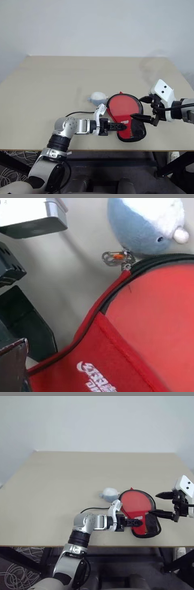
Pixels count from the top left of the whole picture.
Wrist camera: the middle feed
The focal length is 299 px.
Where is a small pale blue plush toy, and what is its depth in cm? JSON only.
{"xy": [146, 213], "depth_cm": 27.7}
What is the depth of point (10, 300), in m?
0.213
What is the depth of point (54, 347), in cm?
24.1
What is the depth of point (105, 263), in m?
0.303
